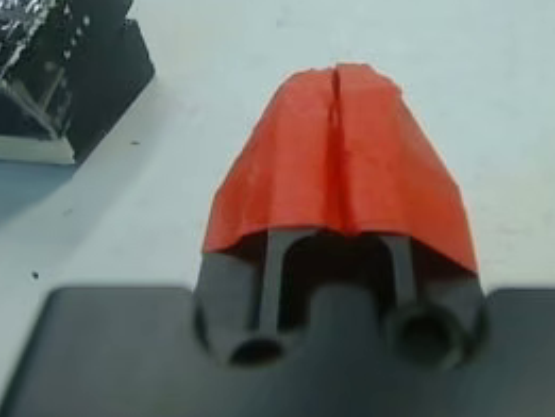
What's the range from the camera to the box at (x=69, y=75)?
About 17 centimetres.

Compute the norm of the vector from the box at (x=69, y=75) to the spot at (x=149, y=241).
Just about 5 centimetres.

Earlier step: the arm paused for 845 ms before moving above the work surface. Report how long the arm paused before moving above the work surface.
845 ms

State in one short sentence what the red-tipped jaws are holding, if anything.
The jaws look closed and aren't holding anything.

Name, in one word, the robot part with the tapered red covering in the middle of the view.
Gripper

I need the actual distance from the spot at (x=188, y=160) to the spot at (x=30, y=211), not the on-screen one.
Somewhere around 4 centimetres.

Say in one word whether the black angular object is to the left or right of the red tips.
Left

